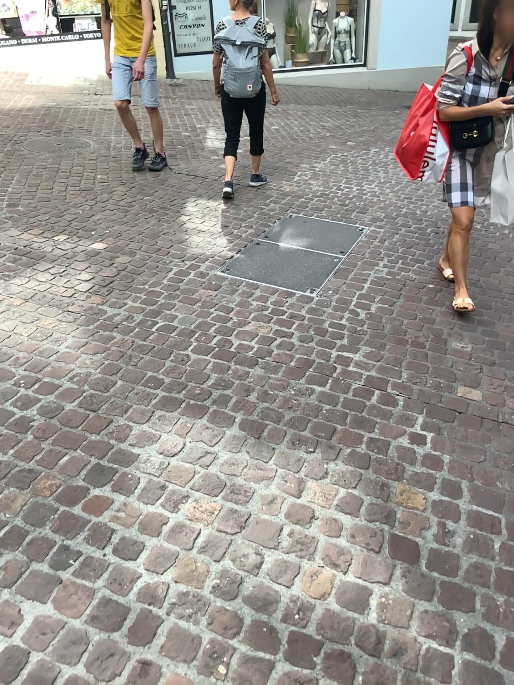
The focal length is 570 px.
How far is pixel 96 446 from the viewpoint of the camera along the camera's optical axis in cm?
207

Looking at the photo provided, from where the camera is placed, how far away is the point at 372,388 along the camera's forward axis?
248 centimetres

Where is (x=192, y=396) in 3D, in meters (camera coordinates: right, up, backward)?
(-0.26, -0.25, -2.36)

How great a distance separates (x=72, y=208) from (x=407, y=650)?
3718mm

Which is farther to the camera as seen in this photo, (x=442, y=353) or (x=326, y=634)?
(x=442, y=353)

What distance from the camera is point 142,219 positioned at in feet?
13.5

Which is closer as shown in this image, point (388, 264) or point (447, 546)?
point (447, 546)

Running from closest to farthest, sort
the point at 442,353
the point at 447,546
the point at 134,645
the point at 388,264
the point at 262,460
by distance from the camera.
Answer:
the point at 134,645 → the point at 447,546 → the point at 262,460 → the point at 442,353 → the point at 388,264

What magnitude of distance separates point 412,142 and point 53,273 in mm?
2139

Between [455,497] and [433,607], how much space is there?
17.6 inches

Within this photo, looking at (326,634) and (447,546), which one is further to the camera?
(447,546)

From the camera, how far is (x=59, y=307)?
296cm

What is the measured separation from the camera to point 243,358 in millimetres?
2625

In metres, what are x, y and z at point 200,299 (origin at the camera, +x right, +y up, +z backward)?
(-0.30, 0.19, -3.12)

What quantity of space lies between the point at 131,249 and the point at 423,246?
6.53ft

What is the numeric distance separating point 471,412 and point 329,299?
3.62 feet

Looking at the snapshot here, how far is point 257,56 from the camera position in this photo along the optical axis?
431 cm

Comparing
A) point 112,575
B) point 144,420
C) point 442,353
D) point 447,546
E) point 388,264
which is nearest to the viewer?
point 112,575

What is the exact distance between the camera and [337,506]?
1879 mm

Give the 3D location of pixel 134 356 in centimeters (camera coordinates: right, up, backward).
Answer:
(-56, -9, -260)

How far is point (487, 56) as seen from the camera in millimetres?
2779

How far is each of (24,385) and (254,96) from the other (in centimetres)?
310

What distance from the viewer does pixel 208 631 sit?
1.49 meters
